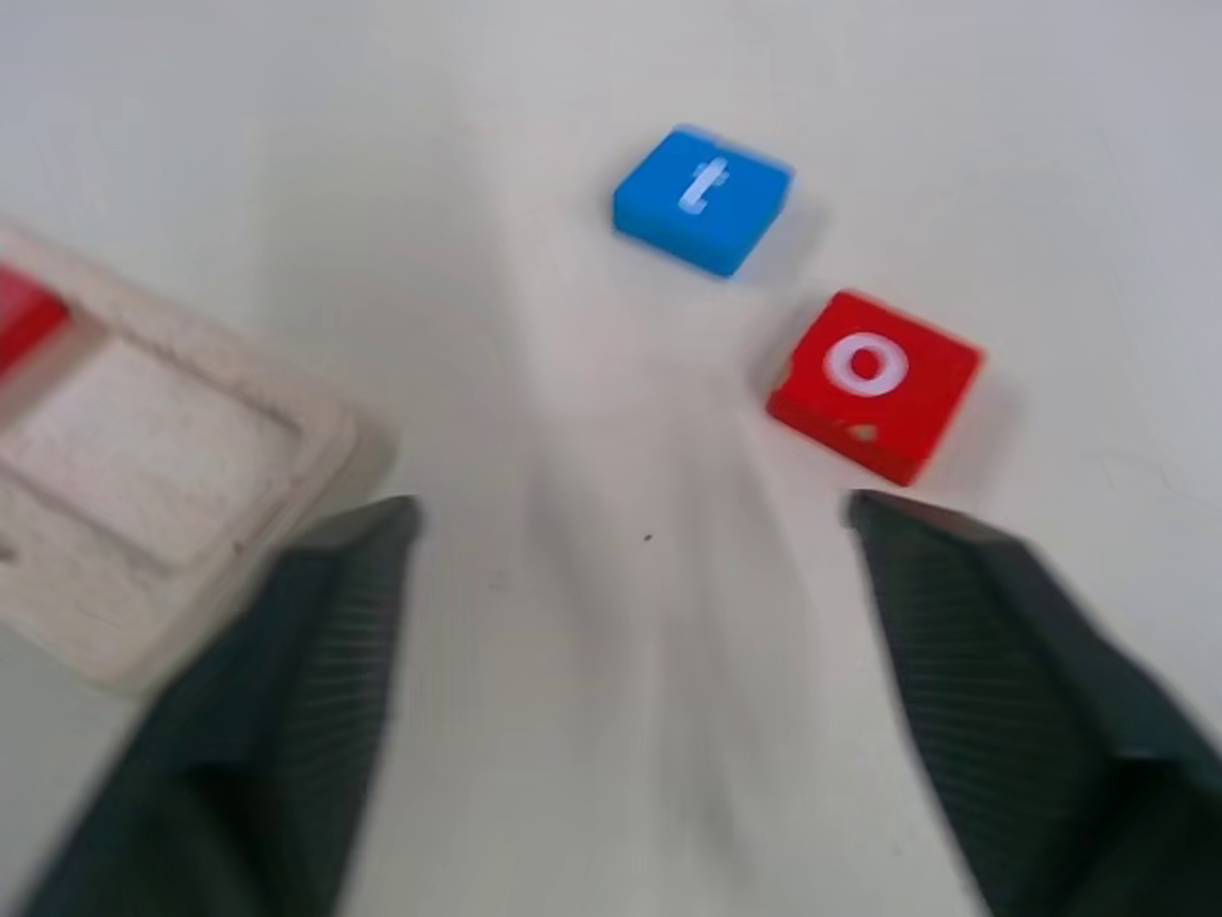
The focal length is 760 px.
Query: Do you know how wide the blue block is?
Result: 3.3 cm
